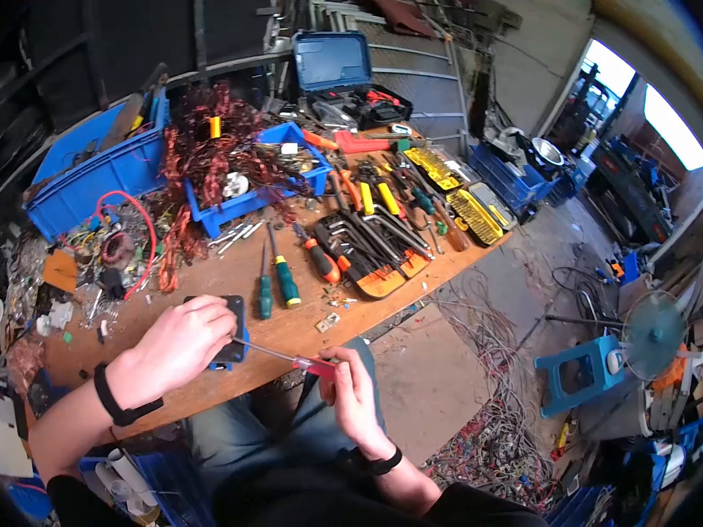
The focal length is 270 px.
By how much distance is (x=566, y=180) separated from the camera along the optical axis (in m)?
1.871

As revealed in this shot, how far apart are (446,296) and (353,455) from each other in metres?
1.164

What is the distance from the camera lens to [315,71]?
33.09 inches

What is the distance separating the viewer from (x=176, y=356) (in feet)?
0.772

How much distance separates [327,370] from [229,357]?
0.474 feet

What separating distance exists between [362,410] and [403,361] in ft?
2.923

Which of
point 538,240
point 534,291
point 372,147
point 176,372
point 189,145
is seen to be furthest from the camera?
point 538,240

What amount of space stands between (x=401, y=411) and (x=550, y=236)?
2024 mm

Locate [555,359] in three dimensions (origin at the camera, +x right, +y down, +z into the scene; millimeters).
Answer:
(1102, 519, 1075)

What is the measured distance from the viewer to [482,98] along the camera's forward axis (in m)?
2.153

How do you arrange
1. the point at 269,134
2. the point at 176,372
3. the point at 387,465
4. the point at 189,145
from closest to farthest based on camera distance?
the point at 176,372 < the point at 387,465 < the point at 189,145 < the point at 269,134

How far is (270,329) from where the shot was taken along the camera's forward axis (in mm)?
457

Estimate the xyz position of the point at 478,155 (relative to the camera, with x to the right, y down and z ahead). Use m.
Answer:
(1.035, -0.877, 1.892)

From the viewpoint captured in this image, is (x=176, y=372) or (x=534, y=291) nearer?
(x=176, y=372)

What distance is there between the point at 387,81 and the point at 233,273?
1.757 metres

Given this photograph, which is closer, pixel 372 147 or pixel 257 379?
pixel 257 379

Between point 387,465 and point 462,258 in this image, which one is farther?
point 462,258

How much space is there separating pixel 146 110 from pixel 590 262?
319.5cm

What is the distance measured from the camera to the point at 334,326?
0.483m

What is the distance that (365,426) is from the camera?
0.314 meters

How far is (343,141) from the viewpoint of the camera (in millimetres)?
726

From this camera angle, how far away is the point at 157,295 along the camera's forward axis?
16.92 inches

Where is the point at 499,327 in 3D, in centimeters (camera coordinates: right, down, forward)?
(83.9, 36.1, 132.9)
